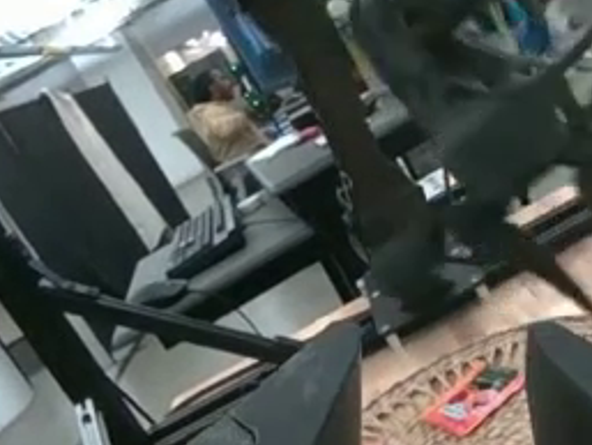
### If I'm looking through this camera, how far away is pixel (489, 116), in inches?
13.2 inches

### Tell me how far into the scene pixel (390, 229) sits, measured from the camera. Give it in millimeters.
769 millimeters

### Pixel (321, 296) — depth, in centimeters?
121.1 centimeters

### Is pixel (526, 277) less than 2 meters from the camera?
yes

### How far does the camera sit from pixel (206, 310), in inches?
46.5 inches

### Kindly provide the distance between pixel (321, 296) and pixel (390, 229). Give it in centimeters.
45.9 centimeters

